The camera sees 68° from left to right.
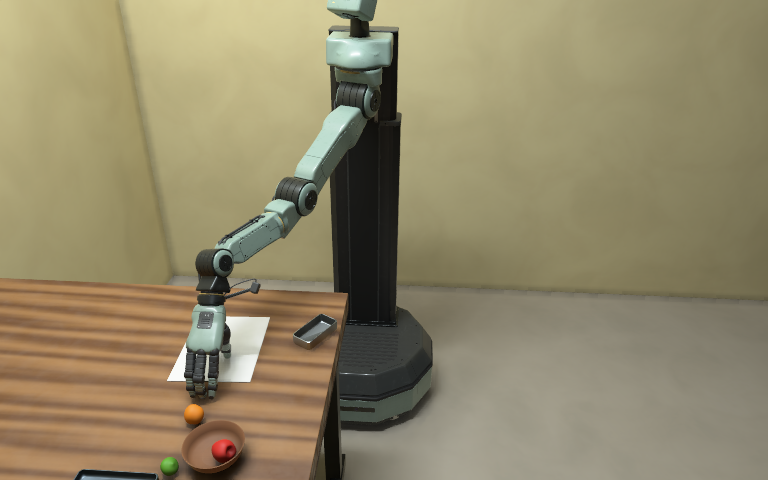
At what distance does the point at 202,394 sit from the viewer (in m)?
1.278

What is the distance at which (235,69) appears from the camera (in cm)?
261.2

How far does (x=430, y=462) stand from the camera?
207.8 cm

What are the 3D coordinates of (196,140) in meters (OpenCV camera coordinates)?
(-0.926, -0.491, 2.790)

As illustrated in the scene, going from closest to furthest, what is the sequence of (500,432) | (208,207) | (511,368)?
1. (500,432)
2. (511,368)
3. (208,207)

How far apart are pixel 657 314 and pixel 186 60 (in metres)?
2.633

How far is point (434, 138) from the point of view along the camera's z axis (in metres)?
2.711

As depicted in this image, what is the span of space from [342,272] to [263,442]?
1.115m

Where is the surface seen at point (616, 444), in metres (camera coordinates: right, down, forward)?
(0.889, 0.782, 2.161)

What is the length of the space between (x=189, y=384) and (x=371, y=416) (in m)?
1.024

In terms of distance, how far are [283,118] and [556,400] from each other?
1772mm

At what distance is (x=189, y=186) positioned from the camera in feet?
9.554

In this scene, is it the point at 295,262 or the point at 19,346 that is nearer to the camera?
the point at 19,346

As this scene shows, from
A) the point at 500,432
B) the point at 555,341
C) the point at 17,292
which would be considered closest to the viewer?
the point at 17,292

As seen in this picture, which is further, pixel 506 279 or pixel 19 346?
pixel 506 279

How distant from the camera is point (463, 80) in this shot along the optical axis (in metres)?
2.572

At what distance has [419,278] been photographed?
10.148 feet

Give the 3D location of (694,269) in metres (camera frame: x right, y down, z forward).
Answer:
(1.629, 0.155, 2.963)

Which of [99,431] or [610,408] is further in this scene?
[610,408]

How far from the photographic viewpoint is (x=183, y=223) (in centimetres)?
301.9

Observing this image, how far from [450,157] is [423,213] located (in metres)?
0.329

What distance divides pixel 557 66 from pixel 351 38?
3.956ft

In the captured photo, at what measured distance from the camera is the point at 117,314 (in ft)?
5.207
